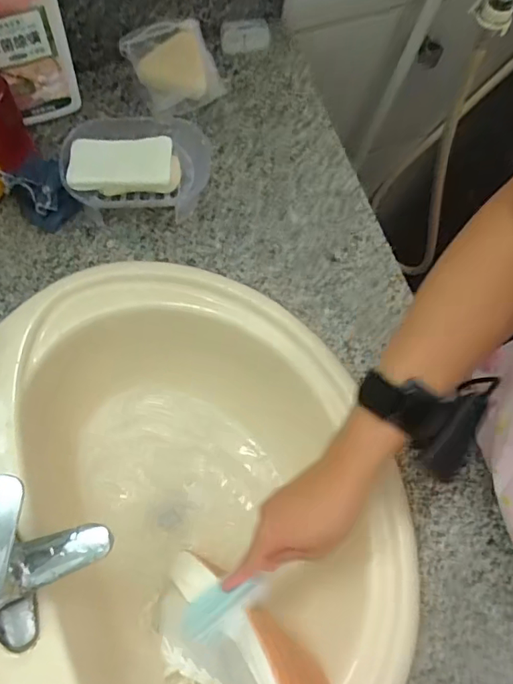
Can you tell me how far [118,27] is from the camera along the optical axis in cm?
58.7

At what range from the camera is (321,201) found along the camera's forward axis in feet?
1.98

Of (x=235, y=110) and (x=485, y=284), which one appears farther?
(x=235, y=110)

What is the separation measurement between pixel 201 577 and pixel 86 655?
0.14 metres

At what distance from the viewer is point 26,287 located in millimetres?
525

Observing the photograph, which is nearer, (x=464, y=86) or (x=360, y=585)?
(x=360, y=585)

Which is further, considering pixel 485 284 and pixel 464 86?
pixel 464 86

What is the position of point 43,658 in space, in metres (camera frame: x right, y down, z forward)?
(-0.188, 0.281, 0.398)

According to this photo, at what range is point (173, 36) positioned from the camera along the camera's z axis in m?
0.61

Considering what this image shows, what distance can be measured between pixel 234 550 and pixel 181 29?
1.947 feet

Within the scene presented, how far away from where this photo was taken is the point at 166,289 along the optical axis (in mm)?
538

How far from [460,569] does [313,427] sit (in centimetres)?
20.7

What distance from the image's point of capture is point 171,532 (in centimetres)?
55.2

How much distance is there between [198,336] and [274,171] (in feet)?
0.68

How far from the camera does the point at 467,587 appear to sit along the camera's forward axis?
486 millimetres

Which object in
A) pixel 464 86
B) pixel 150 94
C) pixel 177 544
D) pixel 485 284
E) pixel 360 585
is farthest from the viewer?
pixel 464 86

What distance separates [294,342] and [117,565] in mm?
309

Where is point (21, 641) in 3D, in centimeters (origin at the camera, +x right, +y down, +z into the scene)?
(-20.4, 26.0, 38.9)

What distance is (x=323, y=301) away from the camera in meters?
0.56

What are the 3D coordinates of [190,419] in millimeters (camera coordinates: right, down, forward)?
(-81, 94, 594)

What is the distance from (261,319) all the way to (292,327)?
3.3cm

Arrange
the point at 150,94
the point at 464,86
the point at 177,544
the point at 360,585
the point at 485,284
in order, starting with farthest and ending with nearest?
the point at 464,86
the point at 150,94
the point at 177,544
the point at 360,585
the point at 485,284

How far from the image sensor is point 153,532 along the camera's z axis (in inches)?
21.59
